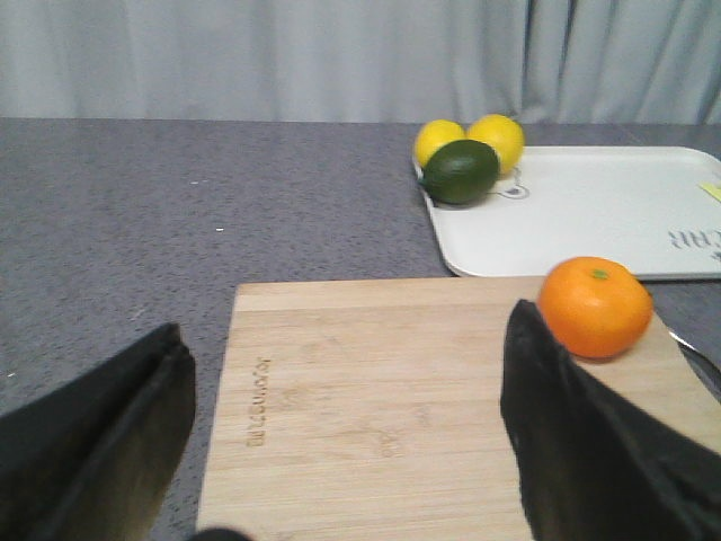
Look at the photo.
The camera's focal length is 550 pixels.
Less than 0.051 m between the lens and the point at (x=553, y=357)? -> No.
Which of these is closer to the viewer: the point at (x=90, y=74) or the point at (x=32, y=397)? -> The point at (x=32, y=397).
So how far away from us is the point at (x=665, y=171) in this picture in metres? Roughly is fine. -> Around 0.68 m.
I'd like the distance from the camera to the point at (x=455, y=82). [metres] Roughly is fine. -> Around 0.76 m.
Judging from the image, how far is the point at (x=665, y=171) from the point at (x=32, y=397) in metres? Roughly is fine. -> Around 0.69 m.
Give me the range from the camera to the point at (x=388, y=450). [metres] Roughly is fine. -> Around 0.32 m.
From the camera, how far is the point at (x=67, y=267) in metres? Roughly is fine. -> Around 0.48 m.
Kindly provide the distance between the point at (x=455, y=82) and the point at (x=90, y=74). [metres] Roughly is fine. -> Around 0.47 m.
